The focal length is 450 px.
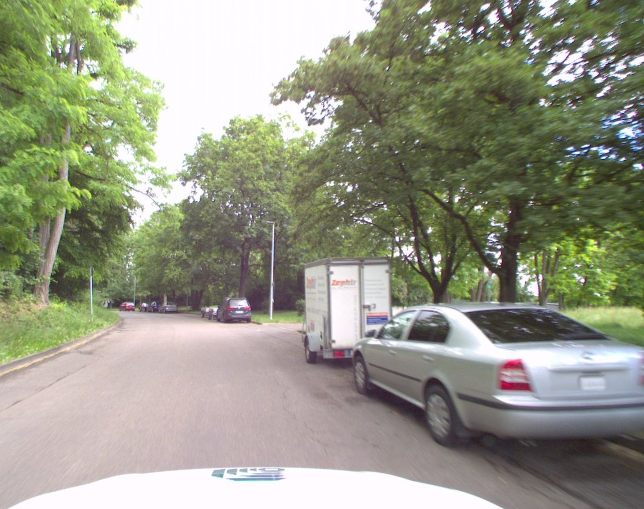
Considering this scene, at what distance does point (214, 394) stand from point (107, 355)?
6.14m

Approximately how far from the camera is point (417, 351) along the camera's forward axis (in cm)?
540

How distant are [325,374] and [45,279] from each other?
47.5 ft

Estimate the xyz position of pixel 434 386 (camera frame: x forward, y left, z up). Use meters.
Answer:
(4.95, -1.15, -1.39)

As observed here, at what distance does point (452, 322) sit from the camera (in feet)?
16.5

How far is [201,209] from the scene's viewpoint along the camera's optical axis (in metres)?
35.2

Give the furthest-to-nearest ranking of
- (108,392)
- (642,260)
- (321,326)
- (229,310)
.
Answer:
(229,310) → (642,260) → (321,326) → (108,392)

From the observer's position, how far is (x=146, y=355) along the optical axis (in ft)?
36.9

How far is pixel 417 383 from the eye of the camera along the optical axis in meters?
5.37

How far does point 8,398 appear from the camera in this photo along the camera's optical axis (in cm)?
609

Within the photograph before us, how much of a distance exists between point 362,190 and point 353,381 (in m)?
5.64

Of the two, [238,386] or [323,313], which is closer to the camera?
[238,386]

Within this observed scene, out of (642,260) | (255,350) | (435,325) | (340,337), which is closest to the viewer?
(435,325)

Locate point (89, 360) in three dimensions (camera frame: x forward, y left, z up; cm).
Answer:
(1013, 577, -257)

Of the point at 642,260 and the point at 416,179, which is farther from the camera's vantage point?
the point at 642,260

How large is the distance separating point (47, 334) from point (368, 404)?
1061 centimetres

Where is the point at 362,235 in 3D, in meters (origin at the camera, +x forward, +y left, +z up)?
(18.78, -1.46, 0.71)

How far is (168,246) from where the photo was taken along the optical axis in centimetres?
5237

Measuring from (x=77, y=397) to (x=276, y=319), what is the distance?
66.3 feet

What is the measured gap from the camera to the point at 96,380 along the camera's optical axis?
772 cm

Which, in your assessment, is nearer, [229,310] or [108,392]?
[108,392]

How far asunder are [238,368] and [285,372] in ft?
3.63

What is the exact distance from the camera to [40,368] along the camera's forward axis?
8902 mm
